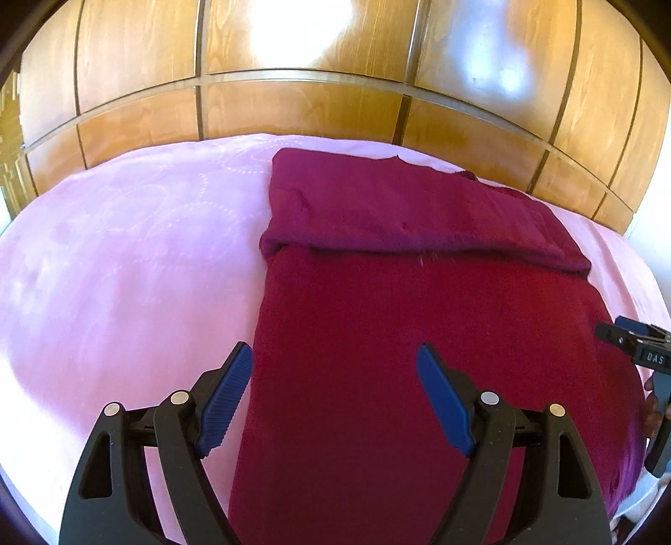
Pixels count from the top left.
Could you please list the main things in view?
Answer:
Folded cloth, bed, headboard, grippers
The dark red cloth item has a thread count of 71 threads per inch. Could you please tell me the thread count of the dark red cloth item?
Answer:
Its thread count is 71 threads per inch.
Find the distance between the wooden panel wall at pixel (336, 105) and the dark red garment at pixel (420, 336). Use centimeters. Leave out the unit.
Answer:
43.1
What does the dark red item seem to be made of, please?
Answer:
Soft woven or knitted fabric
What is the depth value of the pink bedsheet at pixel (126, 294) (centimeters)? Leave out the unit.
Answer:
15.8
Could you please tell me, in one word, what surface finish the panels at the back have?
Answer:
Glossy
